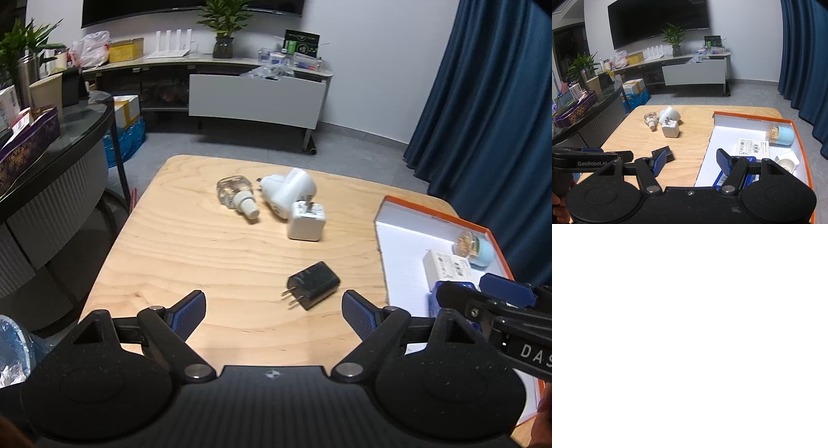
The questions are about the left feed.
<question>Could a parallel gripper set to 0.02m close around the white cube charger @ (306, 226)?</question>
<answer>No.</answer>
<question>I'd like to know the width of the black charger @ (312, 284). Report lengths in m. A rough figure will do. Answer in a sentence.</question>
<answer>In reality, the black charger @ (312, 284) is 0.05m wide.</answer>
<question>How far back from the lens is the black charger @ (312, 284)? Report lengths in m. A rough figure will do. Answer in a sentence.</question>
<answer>From where the picture was taken, the black charger @ (312, 284) is about 0.24m away.</answer>
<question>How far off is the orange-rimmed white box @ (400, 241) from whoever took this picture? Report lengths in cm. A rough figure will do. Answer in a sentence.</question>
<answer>Looking through the camera, the orange-rimmed white box @ (400, 241) is about 33cm away.</answer>
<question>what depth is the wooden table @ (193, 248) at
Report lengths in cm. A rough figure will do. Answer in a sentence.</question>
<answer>The estimated depth of the wooden table @ (193, 248) from the camera is 27cm.</answer>
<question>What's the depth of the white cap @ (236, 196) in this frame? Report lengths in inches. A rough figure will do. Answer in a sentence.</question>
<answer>The z-distance from the camera to the white cap @ (236, 196) is 12in.</answer>
